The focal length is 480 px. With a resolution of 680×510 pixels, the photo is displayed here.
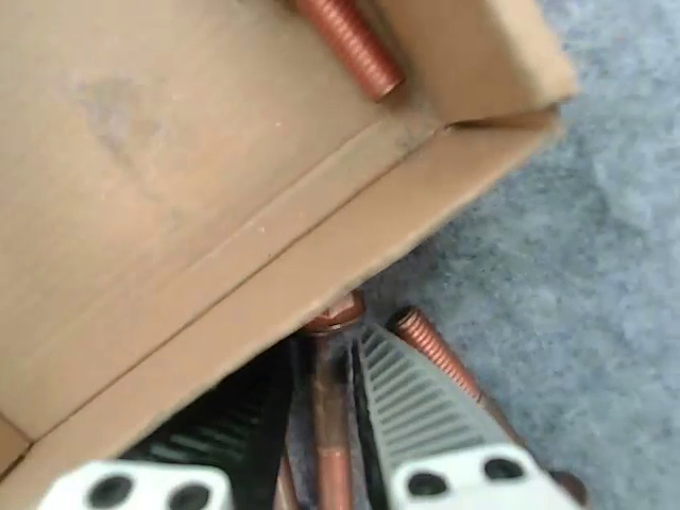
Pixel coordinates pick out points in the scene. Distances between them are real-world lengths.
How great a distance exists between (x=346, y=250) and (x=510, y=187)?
5.3 centimetres

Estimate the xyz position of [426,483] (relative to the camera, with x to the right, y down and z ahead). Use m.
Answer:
(0.013, 0.036, 0.076)

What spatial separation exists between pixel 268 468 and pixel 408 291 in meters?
0.055

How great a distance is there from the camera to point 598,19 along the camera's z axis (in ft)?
0.338

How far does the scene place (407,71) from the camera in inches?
4.11

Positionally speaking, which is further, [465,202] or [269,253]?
[269,253]

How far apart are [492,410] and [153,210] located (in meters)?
0.100

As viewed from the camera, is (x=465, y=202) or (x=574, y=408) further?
(x=574, y=408)

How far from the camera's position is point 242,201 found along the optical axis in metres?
0.117

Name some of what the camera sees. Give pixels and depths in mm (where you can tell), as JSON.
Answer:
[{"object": "threaded bolt", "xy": [346, 41], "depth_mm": 98}, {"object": "loose bolt", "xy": [437, 355]}, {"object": "copper bolt", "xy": [324, 409], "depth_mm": 117}]

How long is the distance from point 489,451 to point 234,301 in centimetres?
6.2

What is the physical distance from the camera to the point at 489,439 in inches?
3.16

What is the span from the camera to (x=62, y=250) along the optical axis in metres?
0.124

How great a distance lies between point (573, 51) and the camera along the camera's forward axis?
10.5 centimetres

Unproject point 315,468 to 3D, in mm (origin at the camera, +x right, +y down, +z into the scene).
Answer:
(-7, 55, 125)

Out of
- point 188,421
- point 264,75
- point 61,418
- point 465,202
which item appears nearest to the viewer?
point 465,202

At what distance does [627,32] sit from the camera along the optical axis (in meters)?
0.103

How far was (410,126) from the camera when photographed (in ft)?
0.360
